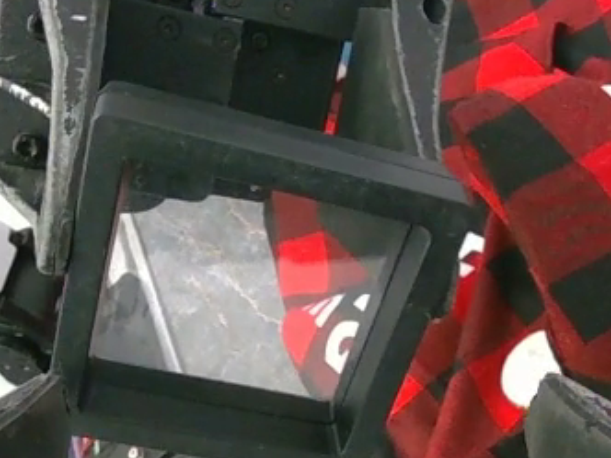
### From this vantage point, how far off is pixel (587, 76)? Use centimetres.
47.7

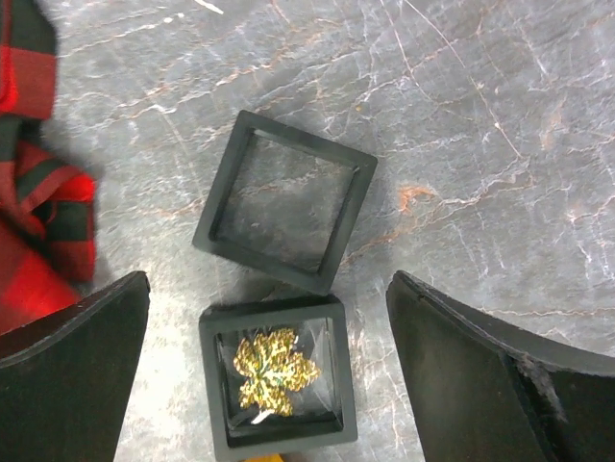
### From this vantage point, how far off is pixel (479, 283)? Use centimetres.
21.9

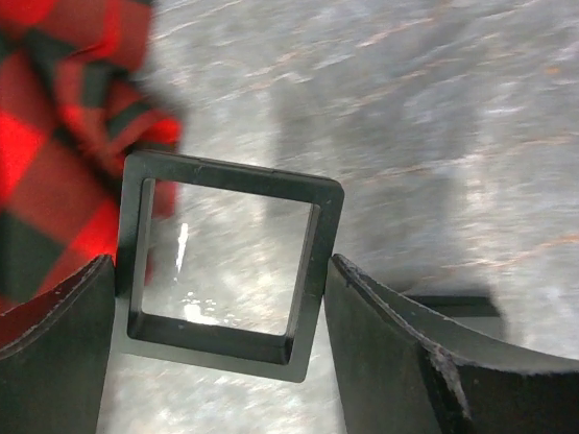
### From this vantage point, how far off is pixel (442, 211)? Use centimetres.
20.7

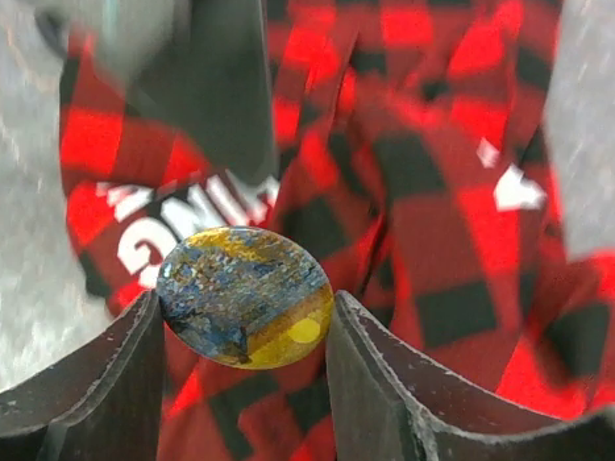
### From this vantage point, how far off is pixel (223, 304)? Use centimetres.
13.1

